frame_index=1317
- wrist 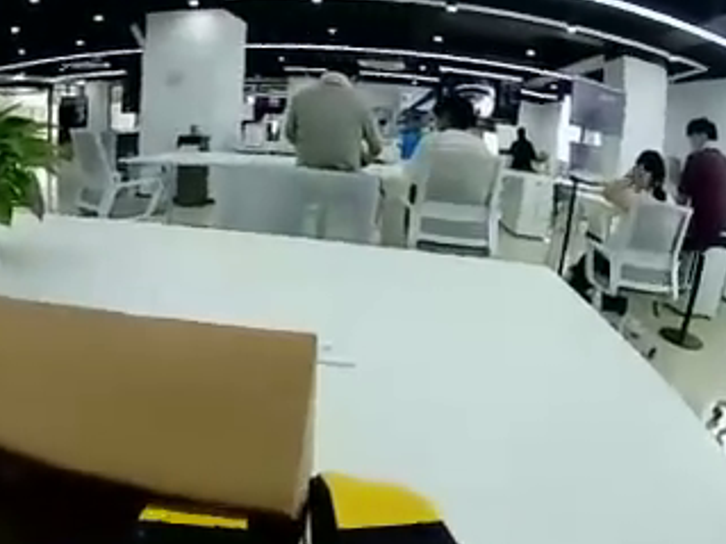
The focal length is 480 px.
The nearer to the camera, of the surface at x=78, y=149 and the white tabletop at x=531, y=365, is the white tabletop at x=531, y=365.
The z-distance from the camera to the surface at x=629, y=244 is two hundred sixty-four centimetres.
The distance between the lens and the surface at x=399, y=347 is sixty-three centimetres.
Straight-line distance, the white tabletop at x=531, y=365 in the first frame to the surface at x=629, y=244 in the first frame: two hundred forty-nine centimetres.
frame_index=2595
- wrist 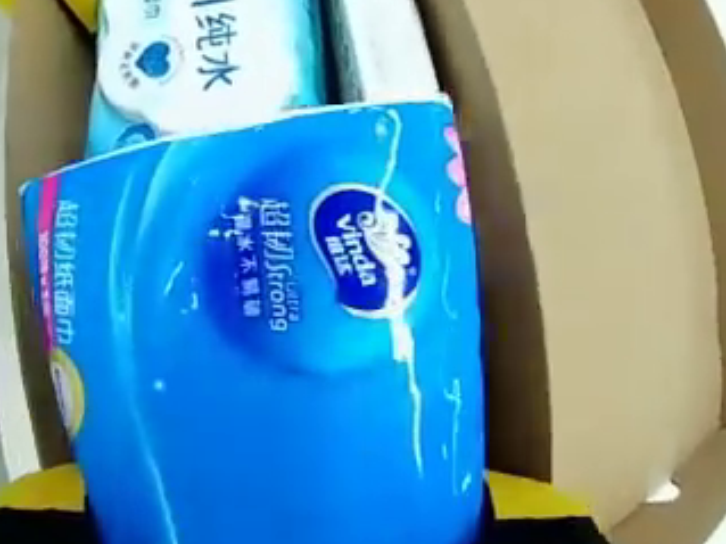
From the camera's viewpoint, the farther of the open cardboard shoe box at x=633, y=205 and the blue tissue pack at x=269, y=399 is the open cardboard shoe box.
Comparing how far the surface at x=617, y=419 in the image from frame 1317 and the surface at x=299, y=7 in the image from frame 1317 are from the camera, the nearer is the surface at x=617, y=419 in the image from frame 1317.
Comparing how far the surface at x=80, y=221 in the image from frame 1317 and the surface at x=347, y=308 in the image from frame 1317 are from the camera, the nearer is the surface at x=347, y=308 in the image from frame 1317.
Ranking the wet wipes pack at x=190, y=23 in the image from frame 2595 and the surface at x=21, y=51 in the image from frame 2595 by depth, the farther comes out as the wet wipes pack at x=190, y=23 in the image from frame 2595.
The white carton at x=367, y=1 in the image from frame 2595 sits sixteen centimetres from the camera.
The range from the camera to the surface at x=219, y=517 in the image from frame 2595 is seven centimetres.
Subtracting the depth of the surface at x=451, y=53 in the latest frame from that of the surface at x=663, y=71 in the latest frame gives four centimetres.
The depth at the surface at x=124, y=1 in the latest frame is fifteen centimetres.
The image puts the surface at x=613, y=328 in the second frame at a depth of fifteen centimetres.
